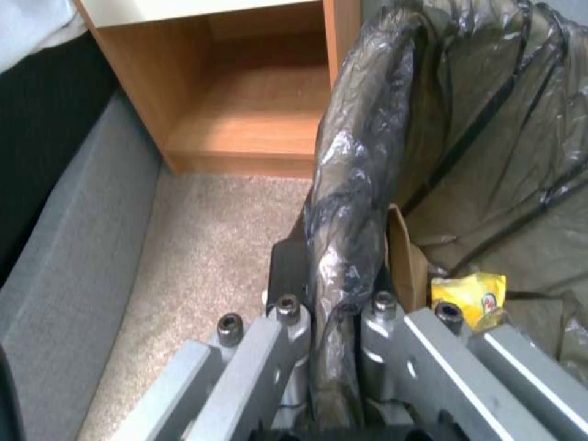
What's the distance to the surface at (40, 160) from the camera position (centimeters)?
43.9 centimeters

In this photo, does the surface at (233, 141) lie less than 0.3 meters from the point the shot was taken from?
nope

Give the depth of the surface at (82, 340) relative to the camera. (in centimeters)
49.8 centimeters

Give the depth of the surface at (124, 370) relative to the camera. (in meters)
0.543 meters

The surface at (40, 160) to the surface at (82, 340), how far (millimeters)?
225 millimeters

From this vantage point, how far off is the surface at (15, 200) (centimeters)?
41.2 centimeters

